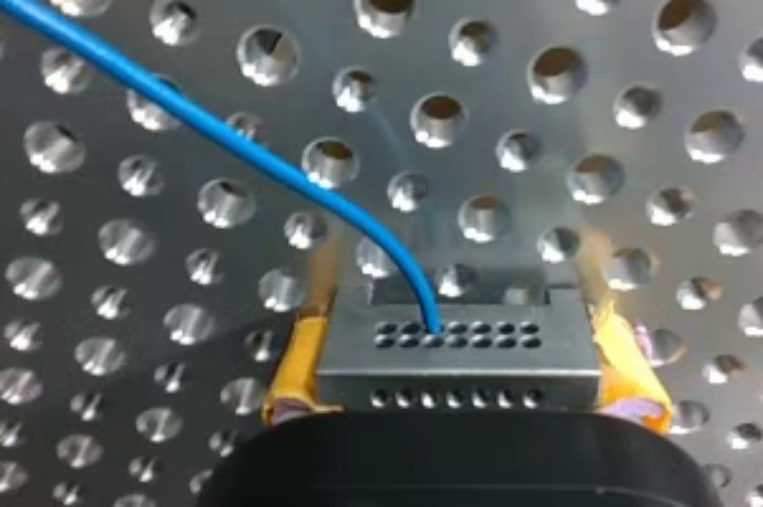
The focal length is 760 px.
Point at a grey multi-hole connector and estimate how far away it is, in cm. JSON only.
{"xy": [510, 358], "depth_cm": 11.3}
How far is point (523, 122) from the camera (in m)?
0.124
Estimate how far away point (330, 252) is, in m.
0.137
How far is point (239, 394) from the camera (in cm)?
15.7
